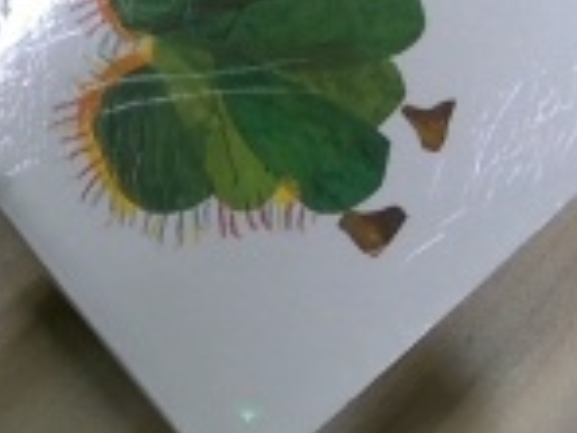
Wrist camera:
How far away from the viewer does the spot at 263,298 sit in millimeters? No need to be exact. ~107 mm.
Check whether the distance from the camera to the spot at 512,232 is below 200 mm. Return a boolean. True
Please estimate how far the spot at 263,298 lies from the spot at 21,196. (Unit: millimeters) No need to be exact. ~33 mm.
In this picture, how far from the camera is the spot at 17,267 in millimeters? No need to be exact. ~113 mm.
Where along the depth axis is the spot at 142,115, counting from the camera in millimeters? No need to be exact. ~109 mm.
